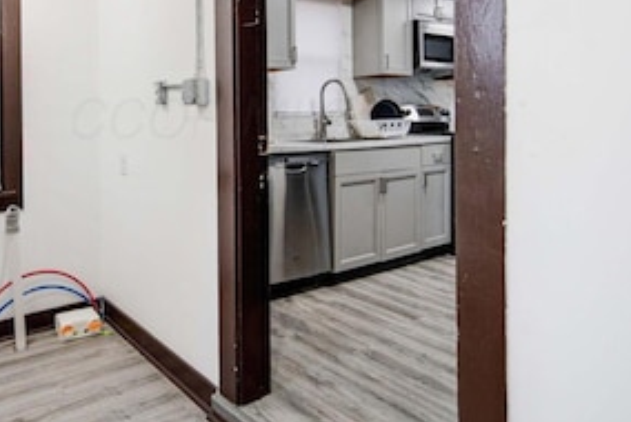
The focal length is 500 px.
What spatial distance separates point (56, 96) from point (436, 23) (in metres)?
3.45

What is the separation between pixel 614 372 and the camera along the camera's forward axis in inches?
44.9

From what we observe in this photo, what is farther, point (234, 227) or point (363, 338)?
point (363, 338)

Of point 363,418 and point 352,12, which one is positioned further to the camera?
point 352,12

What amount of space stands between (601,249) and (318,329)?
206 centimetres

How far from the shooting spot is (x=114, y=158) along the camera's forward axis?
2.66 metres

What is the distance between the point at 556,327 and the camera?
3.91ft

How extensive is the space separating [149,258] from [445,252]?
2.90 m

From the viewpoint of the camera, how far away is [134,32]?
7.62ft

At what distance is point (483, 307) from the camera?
4.19 ft

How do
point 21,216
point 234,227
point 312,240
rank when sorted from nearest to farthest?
point 234,227 → point 21,216 → point 312,240

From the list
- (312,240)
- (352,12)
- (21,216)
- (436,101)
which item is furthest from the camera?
(436,101)

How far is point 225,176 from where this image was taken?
6.31 ft

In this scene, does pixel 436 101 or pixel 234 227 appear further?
pixel 436 101

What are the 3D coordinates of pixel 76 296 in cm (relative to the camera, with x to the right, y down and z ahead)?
(-141, 49, 284)

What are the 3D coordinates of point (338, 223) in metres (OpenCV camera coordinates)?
(0.10, 0.05, 3.66)

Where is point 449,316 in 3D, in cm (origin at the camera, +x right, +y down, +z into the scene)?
(72, 57, 336)

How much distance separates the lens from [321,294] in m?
3.61

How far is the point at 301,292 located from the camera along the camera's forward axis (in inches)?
143

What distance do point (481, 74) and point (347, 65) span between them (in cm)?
345

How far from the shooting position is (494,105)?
1.17m

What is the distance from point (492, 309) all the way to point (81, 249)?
2337mm

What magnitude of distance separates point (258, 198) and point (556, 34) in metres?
1.17
